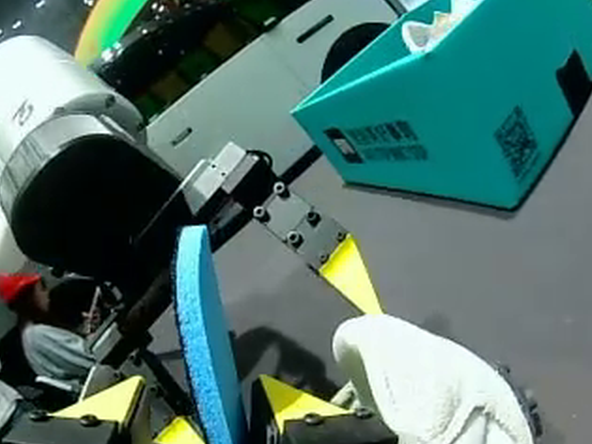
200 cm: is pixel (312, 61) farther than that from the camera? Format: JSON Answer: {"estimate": true}
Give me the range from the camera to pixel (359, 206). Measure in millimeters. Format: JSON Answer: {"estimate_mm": 522}
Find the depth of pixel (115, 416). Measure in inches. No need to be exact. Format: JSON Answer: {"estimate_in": 3}
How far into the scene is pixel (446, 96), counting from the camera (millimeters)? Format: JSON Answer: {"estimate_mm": 269}
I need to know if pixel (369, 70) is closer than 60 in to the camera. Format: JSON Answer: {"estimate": true}
